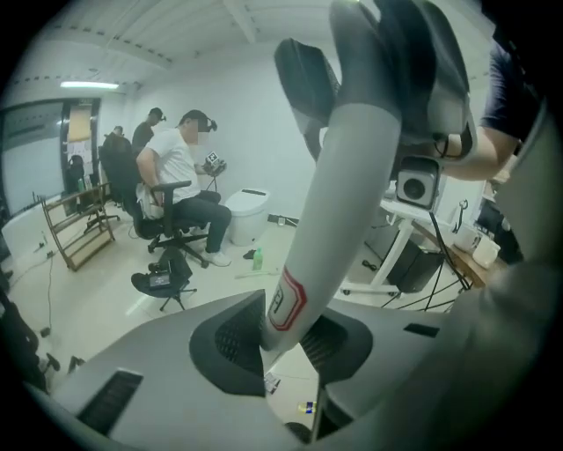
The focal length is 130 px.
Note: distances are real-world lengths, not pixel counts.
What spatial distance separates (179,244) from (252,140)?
152.9cm

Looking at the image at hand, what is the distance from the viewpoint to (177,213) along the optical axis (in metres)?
0.77

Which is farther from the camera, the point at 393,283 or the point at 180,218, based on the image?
the point at 393,283

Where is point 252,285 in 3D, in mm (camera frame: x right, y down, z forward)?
(-188, 494, 940)

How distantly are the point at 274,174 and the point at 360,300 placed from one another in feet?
5.55

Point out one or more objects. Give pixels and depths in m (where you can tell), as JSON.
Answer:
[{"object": "seated person", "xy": [180, 177], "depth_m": 0.741}, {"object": "paper scrap", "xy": [271, 381]}, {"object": "white pole", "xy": [330, 221]}, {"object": "green bottle", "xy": [257, 258], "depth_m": 1.023}]

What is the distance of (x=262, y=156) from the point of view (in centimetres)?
166.2

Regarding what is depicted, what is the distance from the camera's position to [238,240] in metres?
1.33

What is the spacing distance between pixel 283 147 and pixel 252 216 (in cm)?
101.5

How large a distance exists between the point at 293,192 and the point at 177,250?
1486 mm

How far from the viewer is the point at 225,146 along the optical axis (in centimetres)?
170.3

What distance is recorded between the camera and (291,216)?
1.91m

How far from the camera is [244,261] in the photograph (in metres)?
1.17

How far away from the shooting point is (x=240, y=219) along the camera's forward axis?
118.3 centimetres

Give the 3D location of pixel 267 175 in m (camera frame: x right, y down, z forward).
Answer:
(-0.133, -0.625, 1.754)

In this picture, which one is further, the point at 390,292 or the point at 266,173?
the point at 266,173

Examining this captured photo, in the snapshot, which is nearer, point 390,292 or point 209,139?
point 390,292

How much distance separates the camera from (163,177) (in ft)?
2.17
